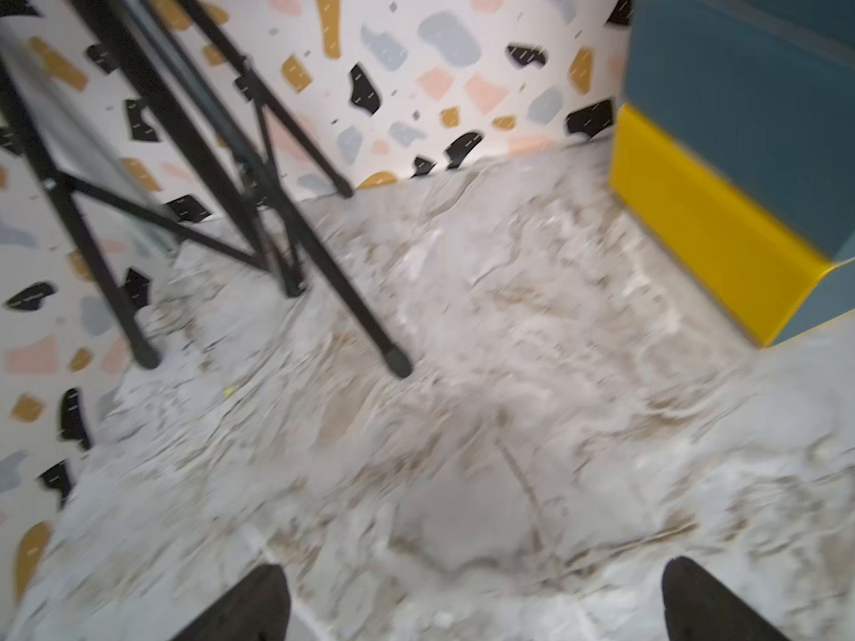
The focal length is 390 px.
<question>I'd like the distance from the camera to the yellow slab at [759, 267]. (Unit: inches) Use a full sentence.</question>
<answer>Relative to the camera, the yellow slab at [759, 267] sits at a depth of 9.7 in.</answer>
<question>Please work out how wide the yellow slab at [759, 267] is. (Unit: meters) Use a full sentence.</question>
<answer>Measured across, the yellow slab at [759, 267] comes to 0.065 m.</answer>
